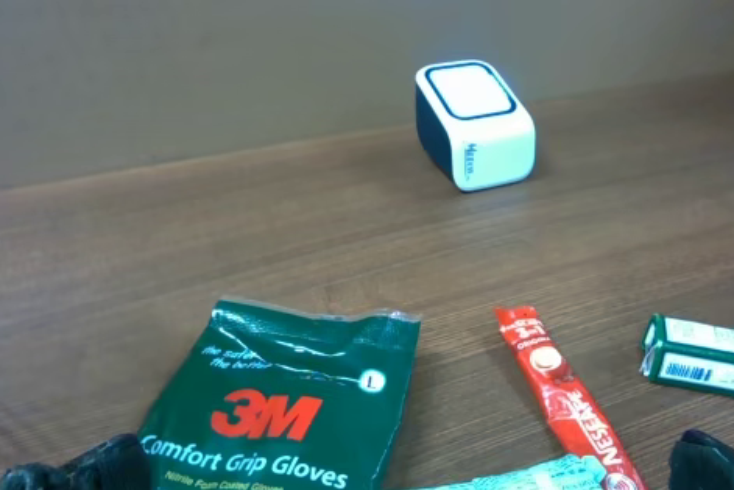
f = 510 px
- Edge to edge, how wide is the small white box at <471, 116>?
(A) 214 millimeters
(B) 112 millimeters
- (B) 112 millimeters
